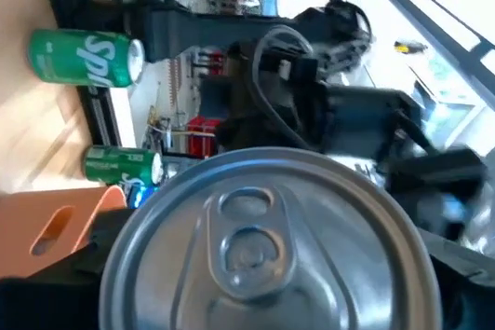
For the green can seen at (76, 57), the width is 63 millimeters.
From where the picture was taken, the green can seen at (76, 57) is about 352 millimeters away.
